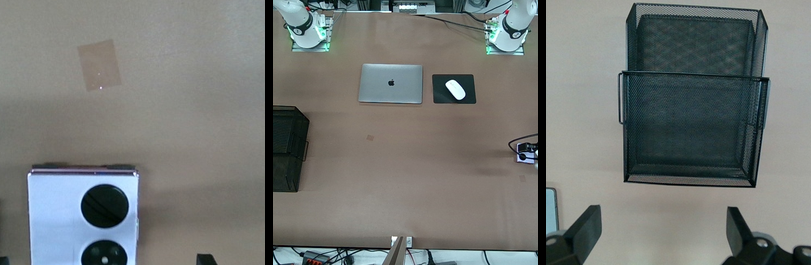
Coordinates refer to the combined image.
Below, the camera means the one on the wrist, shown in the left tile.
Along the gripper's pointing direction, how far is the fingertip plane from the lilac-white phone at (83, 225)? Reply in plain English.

In the gripper's forward direction, the gap from the tips to the lilac-white phone at (83, 225) measures 51mm.

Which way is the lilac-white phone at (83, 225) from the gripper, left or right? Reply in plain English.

From the hand's current position, the lilac-white phone at (83, 225) is to the left.

